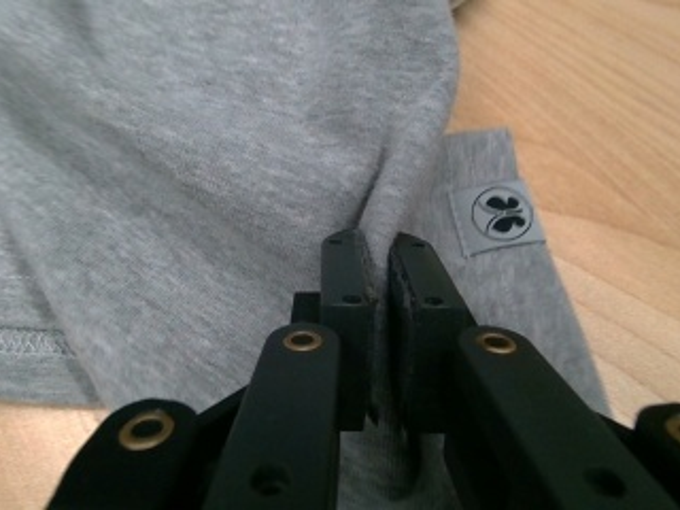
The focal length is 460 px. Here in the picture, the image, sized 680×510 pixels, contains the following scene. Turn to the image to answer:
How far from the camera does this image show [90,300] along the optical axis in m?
0.100

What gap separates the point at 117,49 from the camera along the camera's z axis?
15.0 cm

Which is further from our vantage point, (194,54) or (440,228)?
(194,54)

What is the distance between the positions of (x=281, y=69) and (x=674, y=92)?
0.135 m

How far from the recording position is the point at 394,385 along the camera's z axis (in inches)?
3.42

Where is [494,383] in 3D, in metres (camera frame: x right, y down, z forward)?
(0.021, 0.017, 0.062)

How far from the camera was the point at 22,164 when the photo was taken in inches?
4.81

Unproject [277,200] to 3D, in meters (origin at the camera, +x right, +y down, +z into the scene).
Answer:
(-0.015, -0.013, 0.113)

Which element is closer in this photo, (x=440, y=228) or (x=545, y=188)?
(x=440, y=228)

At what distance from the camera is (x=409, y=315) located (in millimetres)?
79

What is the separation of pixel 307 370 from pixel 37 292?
2.94 inches

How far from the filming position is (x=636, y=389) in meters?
0.115

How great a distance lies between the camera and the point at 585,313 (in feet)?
0.391

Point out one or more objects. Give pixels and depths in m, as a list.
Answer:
- cloth [205, 128]: 0.129 m
- small sewn label [502, 213]: 0.119 m

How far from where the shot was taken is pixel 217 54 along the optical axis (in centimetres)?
14.8

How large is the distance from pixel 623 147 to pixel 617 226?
3.1 cm

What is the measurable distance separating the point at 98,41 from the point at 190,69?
0.038 m

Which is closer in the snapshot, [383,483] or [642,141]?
[383,483]
